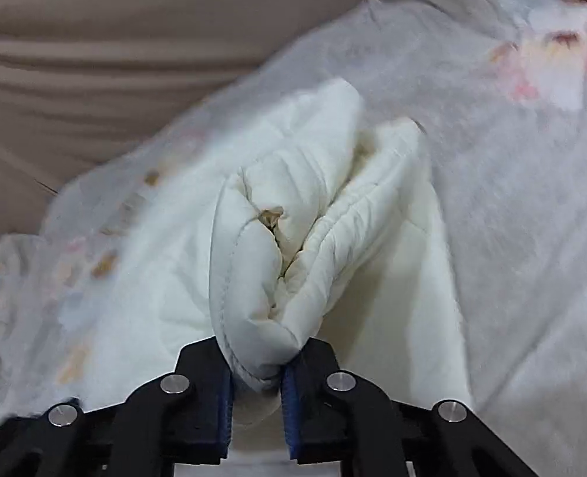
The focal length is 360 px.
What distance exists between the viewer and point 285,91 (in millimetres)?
576

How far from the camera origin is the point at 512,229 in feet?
0.72

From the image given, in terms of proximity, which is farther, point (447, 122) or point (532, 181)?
point (447, 122)

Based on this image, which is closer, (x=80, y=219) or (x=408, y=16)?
(x=408, y=16)

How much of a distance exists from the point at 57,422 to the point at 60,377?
1.552 ft

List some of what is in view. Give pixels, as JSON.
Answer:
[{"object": "garment", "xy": [299, 252]}, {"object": "blanket", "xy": [576, 211]}]

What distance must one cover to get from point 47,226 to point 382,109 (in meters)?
0.86

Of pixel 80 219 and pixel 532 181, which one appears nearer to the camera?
pixel 532 181

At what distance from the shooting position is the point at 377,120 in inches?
16.01

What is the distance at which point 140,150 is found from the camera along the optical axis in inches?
30.83

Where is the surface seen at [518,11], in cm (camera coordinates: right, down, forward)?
(32.2, -30.3, 35.5)

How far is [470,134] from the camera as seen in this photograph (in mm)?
308

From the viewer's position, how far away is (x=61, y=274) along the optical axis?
0.68 metres

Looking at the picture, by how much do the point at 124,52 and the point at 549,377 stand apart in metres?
0.79

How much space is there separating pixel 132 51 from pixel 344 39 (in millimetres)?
412

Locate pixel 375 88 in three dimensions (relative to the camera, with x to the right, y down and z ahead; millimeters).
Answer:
(113, -198, 449)

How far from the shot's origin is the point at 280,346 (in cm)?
9.0

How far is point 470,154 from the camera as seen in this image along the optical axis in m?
0.29
